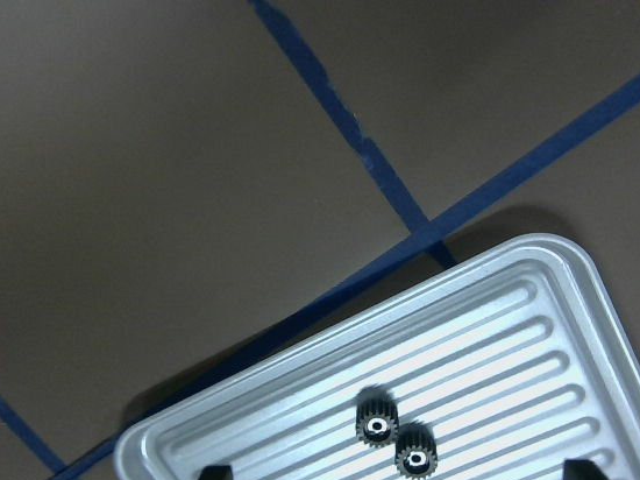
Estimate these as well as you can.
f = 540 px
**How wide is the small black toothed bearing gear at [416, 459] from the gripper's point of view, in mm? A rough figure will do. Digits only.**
20

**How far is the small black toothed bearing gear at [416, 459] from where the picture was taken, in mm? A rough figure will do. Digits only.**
277

